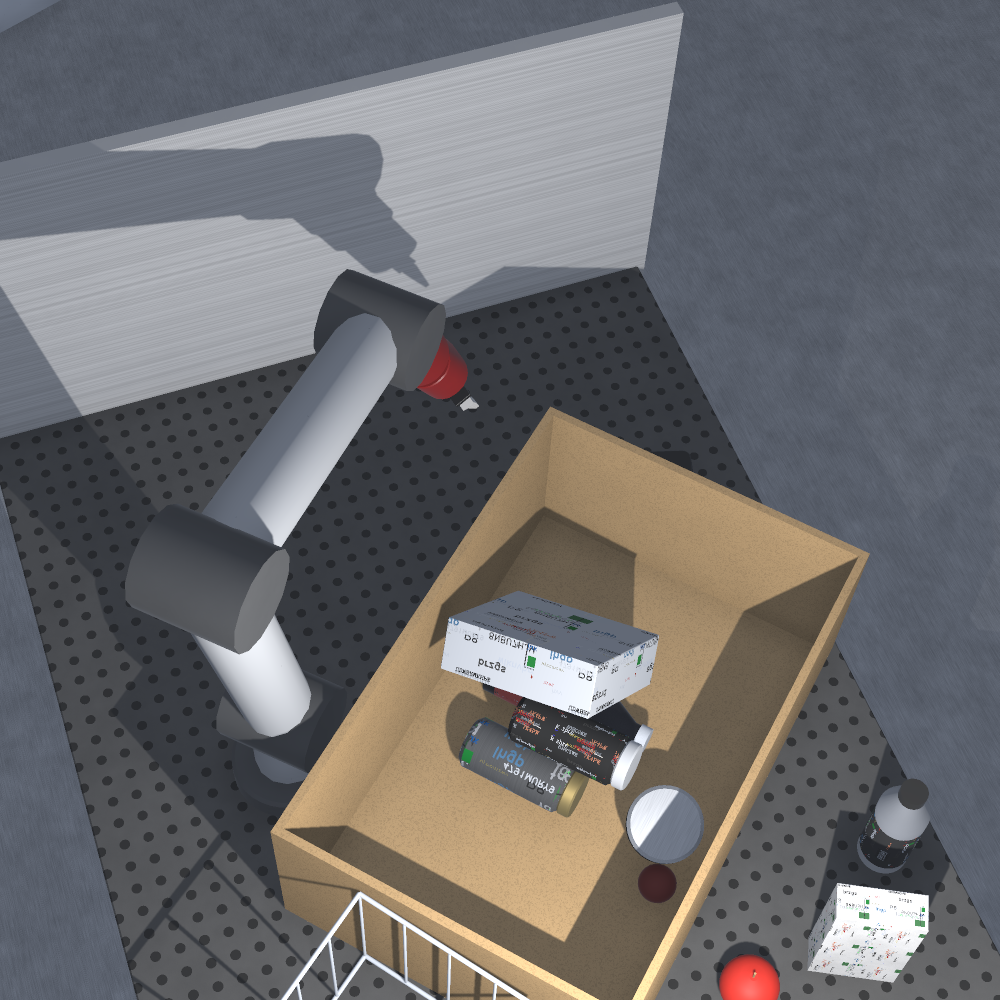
Q1. I need the actual distance from the surface at <852, 662> to the ball @ <657, 883>, not the on-screen one.
A1. 4 feet

Q2. Would the can @ <664, 824> be more than 3 feet from the camera in this shot? Yes or no?
A2. yes

Q3. What's the depth of the surface at <852, 662> in this frame?
A3. 10 feet

